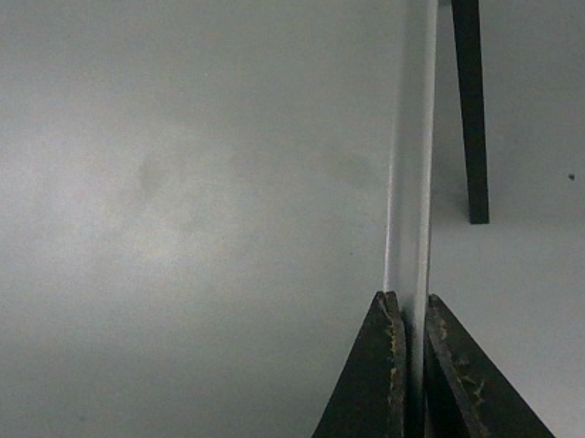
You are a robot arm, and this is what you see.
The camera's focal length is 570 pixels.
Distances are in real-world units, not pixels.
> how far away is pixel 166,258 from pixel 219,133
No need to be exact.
Between pixel 219,133 and pixel 166,258, the distance is 1 inch.
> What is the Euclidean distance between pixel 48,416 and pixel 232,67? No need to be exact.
The vector from pixel 48,416 to pixel 232,67 has a length of 3 inches.
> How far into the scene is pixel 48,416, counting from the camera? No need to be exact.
The z-distance from the camera to pixel 48,416 is 5 inches.
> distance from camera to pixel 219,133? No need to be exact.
The camera's distance to pixel 219,133 comes out to 5 inches.
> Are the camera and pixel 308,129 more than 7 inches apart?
no
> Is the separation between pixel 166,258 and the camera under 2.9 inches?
no
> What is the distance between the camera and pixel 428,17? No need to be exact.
From the viewpoint of this photo, pixel 428,17 is 5 inches away.
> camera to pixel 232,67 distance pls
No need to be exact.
Pixel 232,67 has a depth from the camera of 5 inches.
